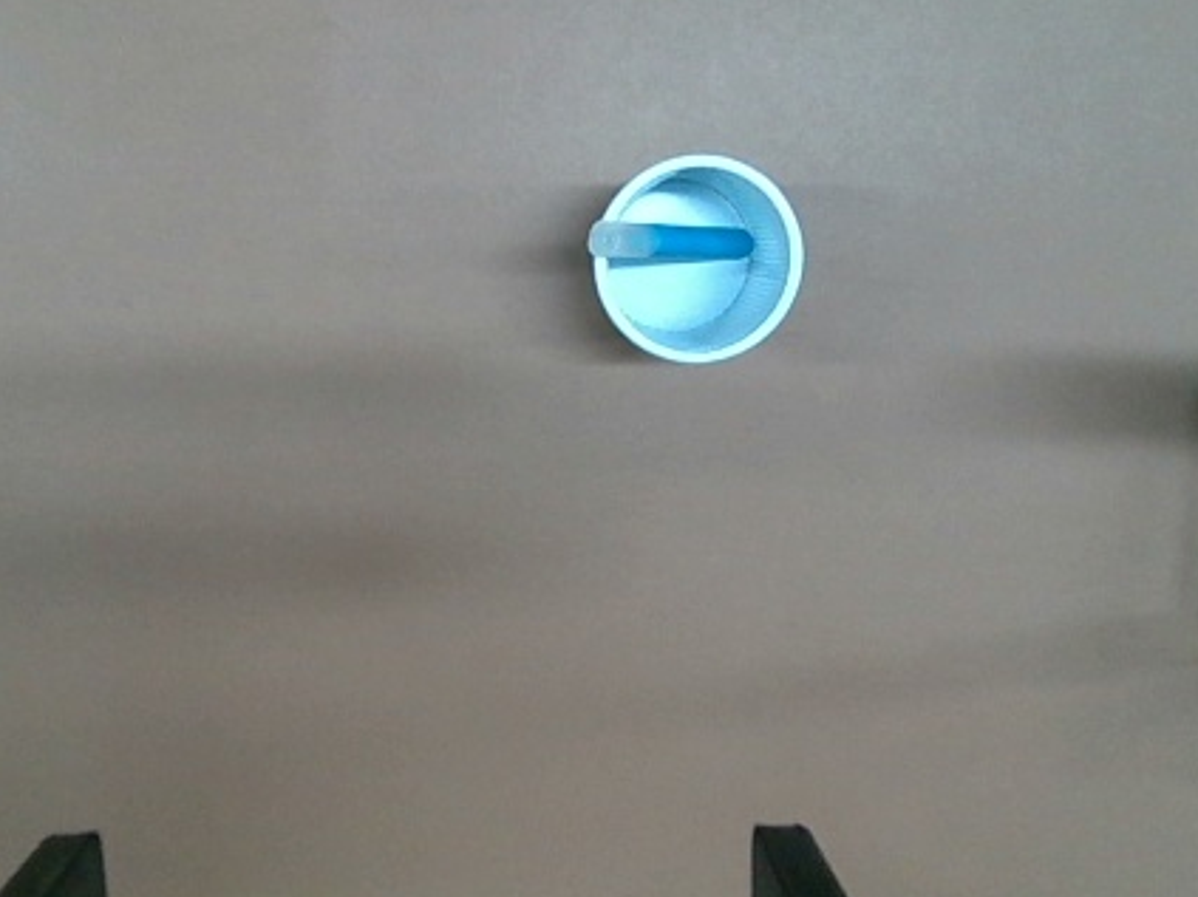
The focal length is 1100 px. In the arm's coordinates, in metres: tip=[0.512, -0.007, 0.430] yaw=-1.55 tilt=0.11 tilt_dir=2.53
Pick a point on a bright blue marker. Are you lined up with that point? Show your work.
Bright blue marker: at (681, 241)
Where the gripper would land: (524, 398)
Error right in the image ≈ 0.078 m
Error up in the image ≈ 0.082 m
Image right, in the arm's axes = (cos(yaw), sin(yaw)) = (cos(-1.55), sin(-1.55)) = (0.021, -1.000)
Image up, in the arm's axes = (-sin(yaw), cos(yaw)) = (1.000, 0.021)
Move = error right · image right + error up · image up = 0.078 · (0.021, -1.000) + 0.082 · (1.000, 0.021) = (0.084, -0.076) m
New position = tip + move = (0.512, -0.007) + (0.084, -0.076) = (0.596, -0.083) m
Distance to move = √(0.084² + (-0.076)²) = 0.113 m
Lined up (within 0.02 m)? 0.113 ≥ 0.02, so no
